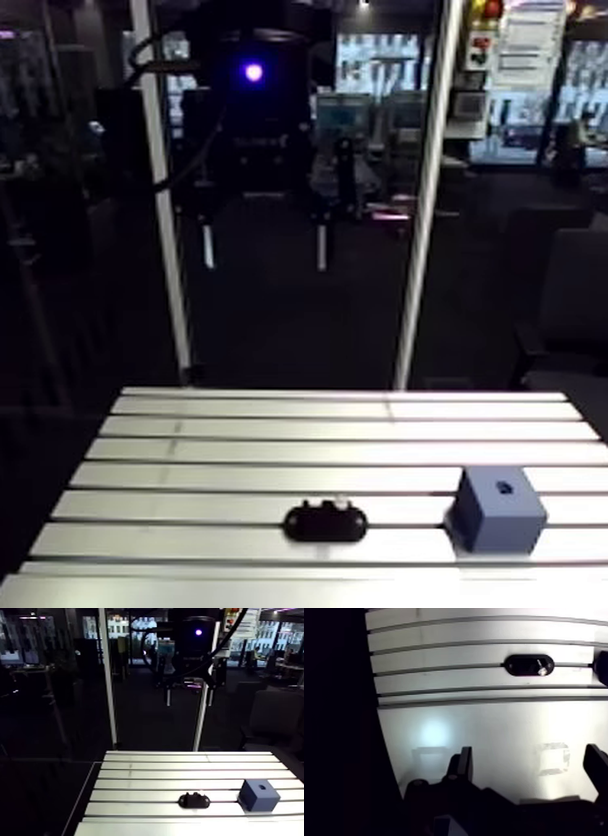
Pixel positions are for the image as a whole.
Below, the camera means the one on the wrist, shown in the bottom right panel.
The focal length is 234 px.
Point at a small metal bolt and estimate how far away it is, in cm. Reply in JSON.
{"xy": [540, 667], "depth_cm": 46.4}
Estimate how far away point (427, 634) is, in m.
0.442
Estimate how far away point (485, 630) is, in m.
0.444
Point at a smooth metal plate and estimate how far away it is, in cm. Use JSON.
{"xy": [493, 729], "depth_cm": 53.0}
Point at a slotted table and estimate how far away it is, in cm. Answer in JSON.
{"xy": [475, 651], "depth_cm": 46.2}
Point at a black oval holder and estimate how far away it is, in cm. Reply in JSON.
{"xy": [522, 665], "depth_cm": 46.2}
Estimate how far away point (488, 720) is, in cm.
52.0
